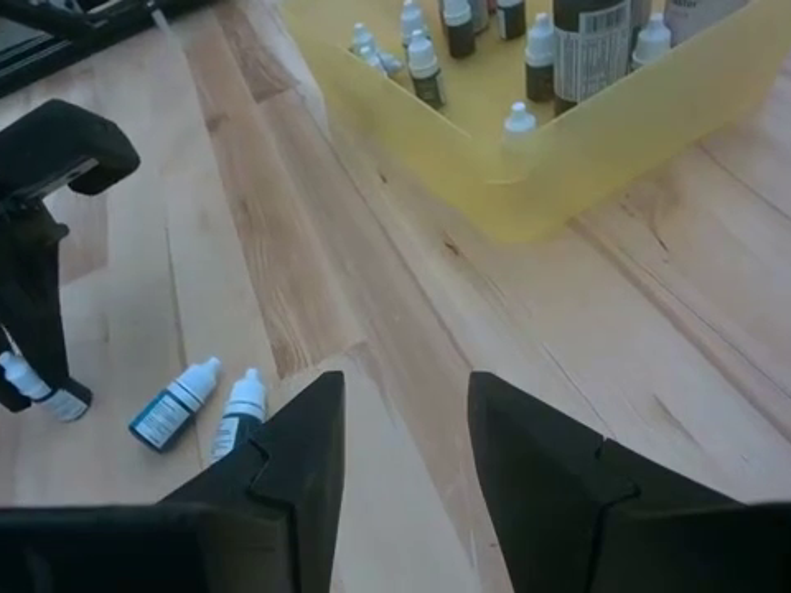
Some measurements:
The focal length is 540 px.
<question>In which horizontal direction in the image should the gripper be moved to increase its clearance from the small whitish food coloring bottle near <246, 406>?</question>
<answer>right</answer>
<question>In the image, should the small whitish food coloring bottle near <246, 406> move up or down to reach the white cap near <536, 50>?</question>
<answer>up</answer>
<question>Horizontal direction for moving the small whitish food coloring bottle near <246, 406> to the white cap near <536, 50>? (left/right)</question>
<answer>right</answer>
